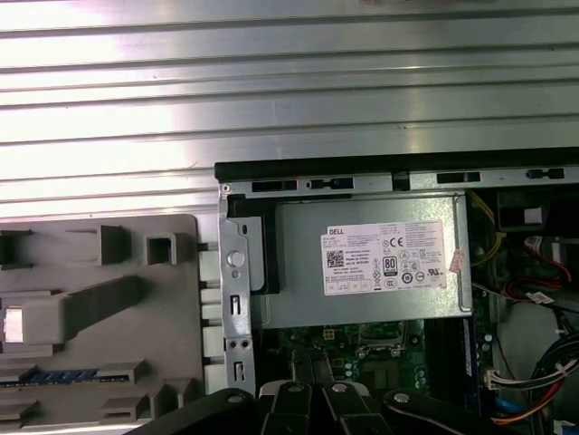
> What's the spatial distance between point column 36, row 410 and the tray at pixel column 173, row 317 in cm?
16.7 centimetres
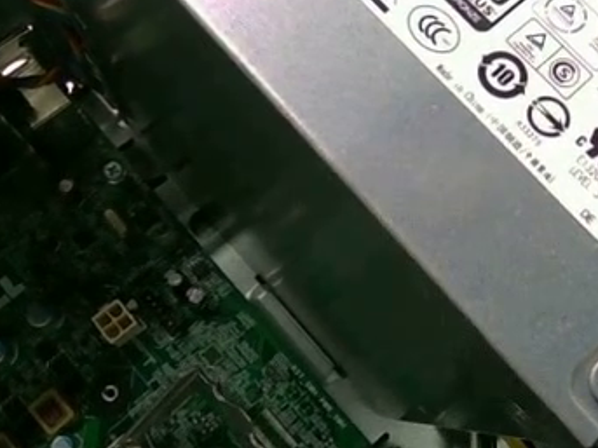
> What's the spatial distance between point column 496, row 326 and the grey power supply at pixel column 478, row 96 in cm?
3.0 centimetres
